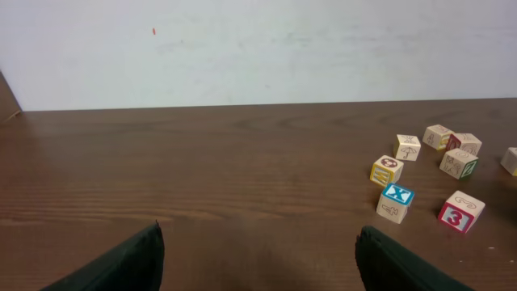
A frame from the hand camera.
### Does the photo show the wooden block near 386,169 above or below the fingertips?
Above.

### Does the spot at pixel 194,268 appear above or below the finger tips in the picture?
Below.

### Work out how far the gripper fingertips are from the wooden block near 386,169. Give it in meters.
Around 0.300 m.

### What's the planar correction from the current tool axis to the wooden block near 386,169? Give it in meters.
0.166 m to the right, then 0.107 m down.

